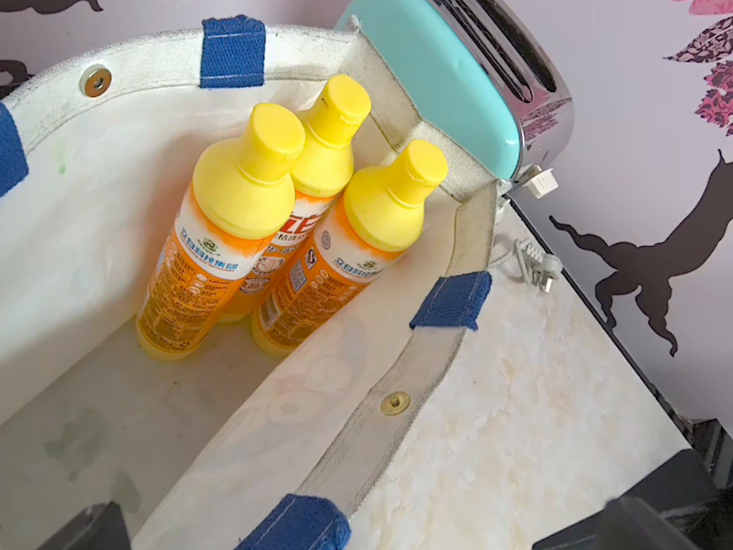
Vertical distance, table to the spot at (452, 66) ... 18 centimetres.
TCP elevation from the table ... 31 centimetres.
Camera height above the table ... 41 centimetres.
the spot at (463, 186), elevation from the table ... 22 centimetres.
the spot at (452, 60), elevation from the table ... 18 centimetres.
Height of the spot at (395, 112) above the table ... 23 centimetres.
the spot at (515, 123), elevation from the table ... 18 centimetres.
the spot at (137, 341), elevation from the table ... 0 centimetres.
